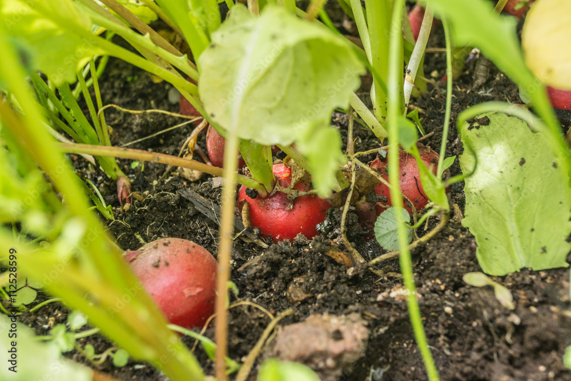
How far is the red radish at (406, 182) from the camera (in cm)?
38.1
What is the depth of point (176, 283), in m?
0.347
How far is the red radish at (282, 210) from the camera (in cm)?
38.0
